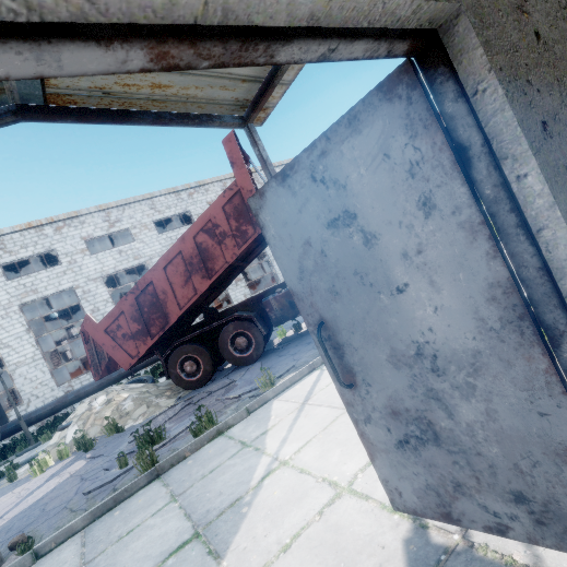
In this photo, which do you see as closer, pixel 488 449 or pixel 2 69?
pixel 2 69

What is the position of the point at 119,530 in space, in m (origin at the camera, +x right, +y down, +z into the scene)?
(-1.82, 2.73, 3.86)

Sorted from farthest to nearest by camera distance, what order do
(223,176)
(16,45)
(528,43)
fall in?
(223,176) → (528,43) → (16,45)

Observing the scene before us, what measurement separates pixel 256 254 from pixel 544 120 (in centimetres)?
1080

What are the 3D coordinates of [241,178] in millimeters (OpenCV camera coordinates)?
(-1096, -2750, 9159)

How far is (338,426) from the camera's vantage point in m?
3.87

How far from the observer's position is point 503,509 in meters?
1.69

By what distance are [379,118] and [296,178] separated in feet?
1.77

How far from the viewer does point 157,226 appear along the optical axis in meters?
32.2

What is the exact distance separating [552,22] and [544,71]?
42 centimetres

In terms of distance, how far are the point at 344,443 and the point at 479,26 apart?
3350 mm

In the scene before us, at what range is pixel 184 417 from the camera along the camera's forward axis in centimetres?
740

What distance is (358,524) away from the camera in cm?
237

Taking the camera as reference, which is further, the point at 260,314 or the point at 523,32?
the point at 260,314

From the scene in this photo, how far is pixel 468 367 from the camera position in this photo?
157 cm

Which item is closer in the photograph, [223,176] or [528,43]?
[528,43]

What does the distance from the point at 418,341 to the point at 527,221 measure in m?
0.70

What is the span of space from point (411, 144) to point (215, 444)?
4.89 m

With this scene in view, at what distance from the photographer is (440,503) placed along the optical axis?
1936mm

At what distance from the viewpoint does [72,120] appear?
2150 mm

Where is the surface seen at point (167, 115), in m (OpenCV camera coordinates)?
(-0.81, -1.17, 2.43)

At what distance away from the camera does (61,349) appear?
119ft

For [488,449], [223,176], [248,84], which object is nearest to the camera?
[488,449]
